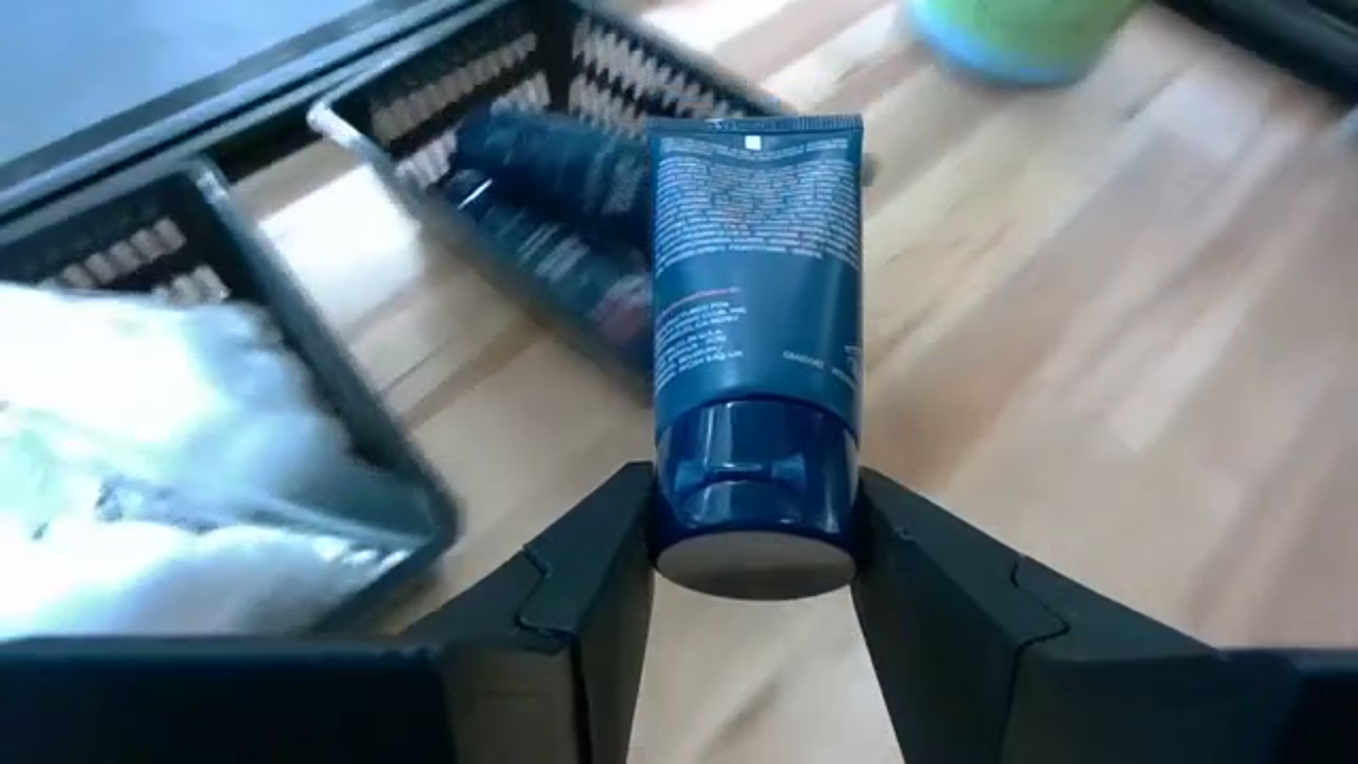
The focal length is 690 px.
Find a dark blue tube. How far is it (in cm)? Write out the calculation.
Location: (747, 338)
Edge pixels: (754, 119), (754, 599)
Size in pixels = 599 - 119 = 480 px
Physical size ≈ 7.2 cm
Distance = focal length * physical size / size in pixels = 690 * 7.2 / 480 = 10.3 cm
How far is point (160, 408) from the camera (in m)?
0.17
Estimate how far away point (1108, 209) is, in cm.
30.4
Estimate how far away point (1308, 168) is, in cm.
32.7
